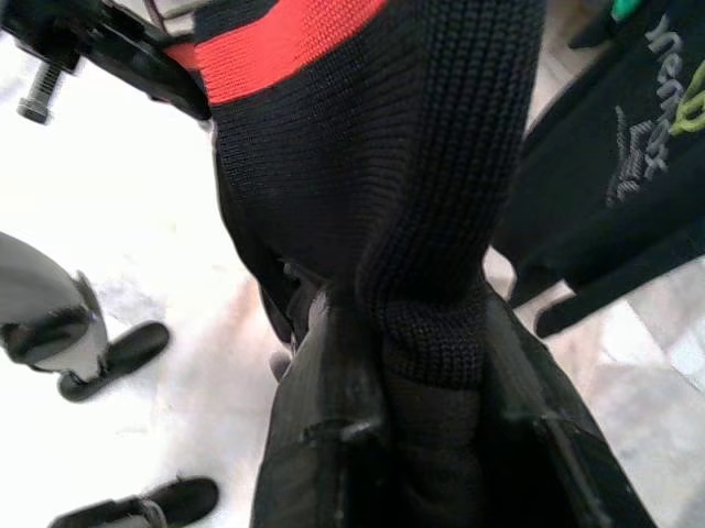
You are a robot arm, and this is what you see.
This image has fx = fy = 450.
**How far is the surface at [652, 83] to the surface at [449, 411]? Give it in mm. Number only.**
530

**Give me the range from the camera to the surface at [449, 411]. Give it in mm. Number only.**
60

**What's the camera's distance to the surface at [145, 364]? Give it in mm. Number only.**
771

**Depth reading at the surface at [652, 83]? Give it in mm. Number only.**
453

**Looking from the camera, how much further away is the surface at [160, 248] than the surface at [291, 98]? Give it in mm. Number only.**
757

